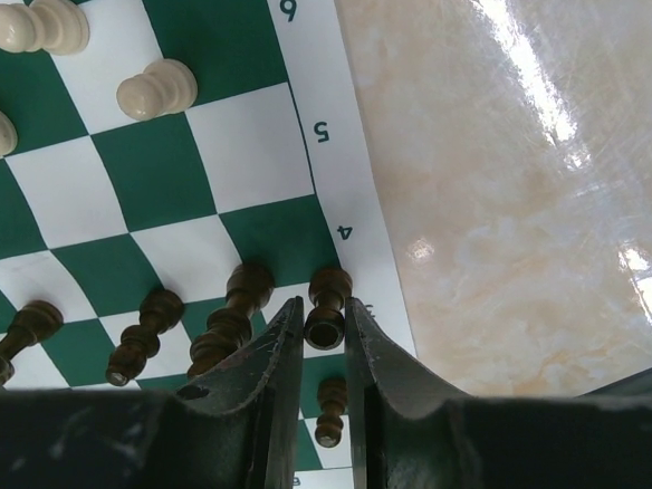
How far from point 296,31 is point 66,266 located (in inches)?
5.18

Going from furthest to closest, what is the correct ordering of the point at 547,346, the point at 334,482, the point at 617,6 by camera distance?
the point at 334,482 > the point at 547,346 > the point at 617,6

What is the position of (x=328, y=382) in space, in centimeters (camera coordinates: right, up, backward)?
(0.1, -6.1, -19.3)

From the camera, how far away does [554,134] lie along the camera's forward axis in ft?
0.450

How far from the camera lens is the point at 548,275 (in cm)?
16.0

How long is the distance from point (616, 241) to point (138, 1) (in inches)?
6.93

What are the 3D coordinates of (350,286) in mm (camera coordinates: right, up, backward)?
(9, -16, -164)

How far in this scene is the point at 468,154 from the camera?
14.3 centimetres

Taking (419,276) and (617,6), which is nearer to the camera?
(617,6)

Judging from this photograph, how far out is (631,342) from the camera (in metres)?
0.169

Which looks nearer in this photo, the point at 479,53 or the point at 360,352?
the point at 360,352

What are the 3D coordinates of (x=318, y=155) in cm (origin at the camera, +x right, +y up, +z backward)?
(-0.2, 3.0, -14.7)

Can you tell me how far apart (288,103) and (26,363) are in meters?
0.183

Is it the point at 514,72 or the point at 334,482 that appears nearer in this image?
the point at 514,72

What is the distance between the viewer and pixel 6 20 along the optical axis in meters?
0.114

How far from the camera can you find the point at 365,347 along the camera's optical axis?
0.098m

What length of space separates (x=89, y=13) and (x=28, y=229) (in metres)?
0.088

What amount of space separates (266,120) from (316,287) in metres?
0.061

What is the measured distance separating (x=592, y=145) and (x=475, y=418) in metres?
0.136

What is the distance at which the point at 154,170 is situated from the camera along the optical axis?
15.7 centimetres

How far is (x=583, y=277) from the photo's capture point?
15.9 centimetres

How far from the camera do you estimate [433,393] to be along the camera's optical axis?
0.072 meters

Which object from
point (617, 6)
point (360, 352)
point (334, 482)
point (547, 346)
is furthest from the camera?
point (334, 482)
